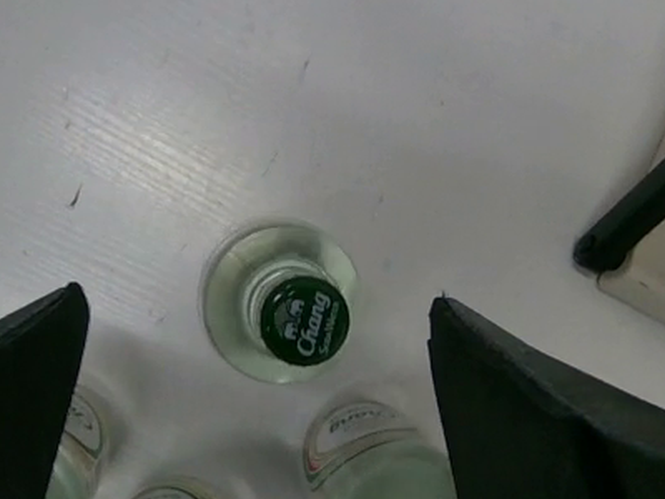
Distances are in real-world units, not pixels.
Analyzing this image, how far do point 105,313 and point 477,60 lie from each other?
253 millimetres

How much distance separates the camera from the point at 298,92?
359 millimetres

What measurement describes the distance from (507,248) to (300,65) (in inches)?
6.22

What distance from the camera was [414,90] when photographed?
0.372m

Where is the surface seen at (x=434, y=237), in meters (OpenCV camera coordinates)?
(0.057, -0.007, 0.375)

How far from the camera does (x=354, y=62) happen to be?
365 millimetres

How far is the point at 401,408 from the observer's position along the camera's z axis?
0.373 m

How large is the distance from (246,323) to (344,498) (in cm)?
9.2

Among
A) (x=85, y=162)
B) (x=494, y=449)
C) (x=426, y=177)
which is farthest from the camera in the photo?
(x=426, y=177)

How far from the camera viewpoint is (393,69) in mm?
369

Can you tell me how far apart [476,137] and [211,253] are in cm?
16.4

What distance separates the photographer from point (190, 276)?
349 millimetres

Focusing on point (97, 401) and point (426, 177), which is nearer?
point (97, 401)

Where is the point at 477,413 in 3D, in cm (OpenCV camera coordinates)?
(2.5, 2.8, 11.6)

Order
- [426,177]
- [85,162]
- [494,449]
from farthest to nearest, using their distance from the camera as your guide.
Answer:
[426,177]
[85,162]
[494,449]

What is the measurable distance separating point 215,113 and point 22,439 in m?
0.262

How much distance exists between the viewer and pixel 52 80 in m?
0.334

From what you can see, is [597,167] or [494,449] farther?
[597,167]

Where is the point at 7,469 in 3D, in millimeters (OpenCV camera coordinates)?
(-55, 37, 106)

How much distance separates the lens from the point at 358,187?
1.201ft

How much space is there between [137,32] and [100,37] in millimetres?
20

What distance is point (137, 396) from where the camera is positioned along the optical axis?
0.344 metres
